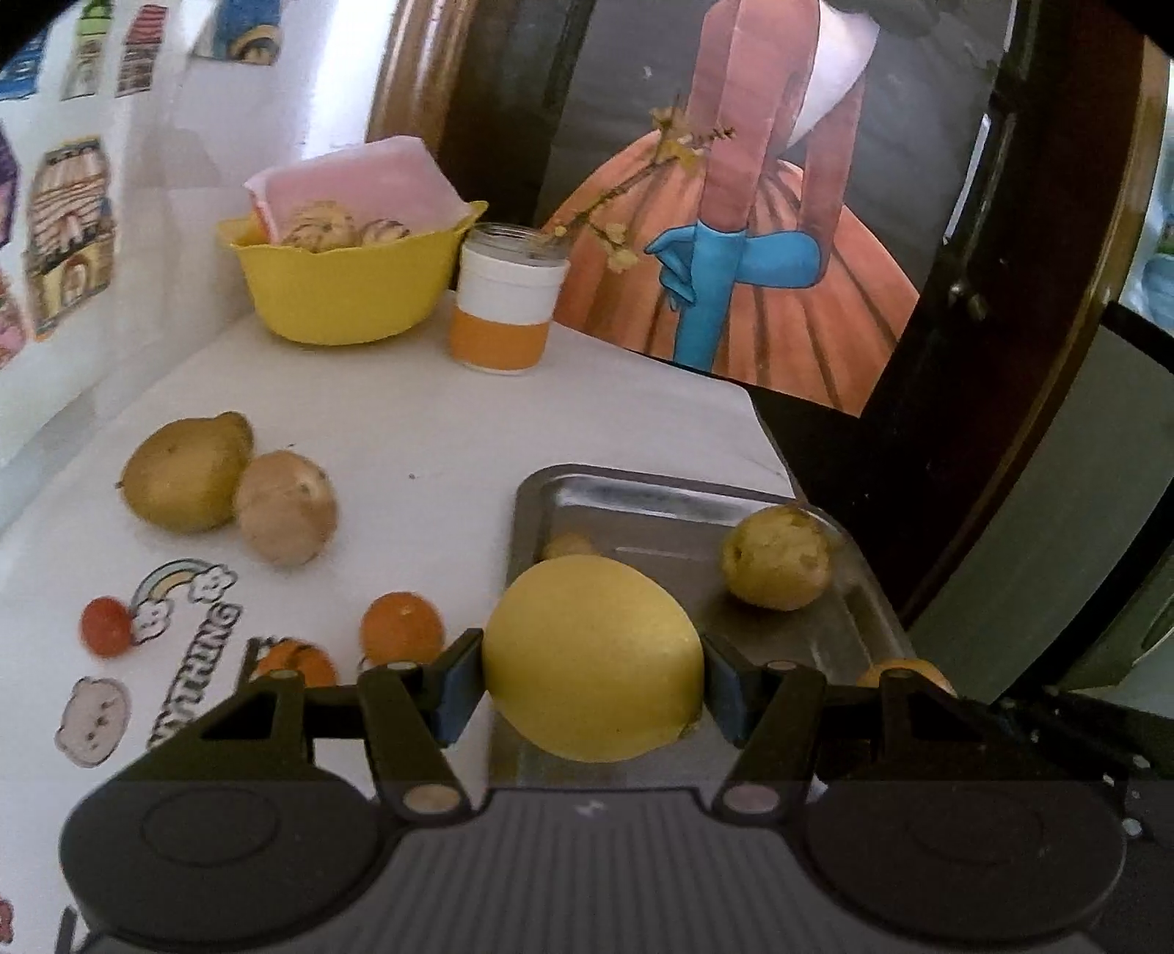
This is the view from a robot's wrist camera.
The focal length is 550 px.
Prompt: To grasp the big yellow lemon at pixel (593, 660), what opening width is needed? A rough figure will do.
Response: about 5 centimeters

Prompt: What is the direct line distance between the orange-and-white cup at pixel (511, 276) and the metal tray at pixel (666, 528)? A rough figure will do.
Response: about 21 centimeters

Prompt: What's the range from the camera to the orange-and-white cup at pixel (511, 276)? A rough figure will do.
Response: about 36 centimeters

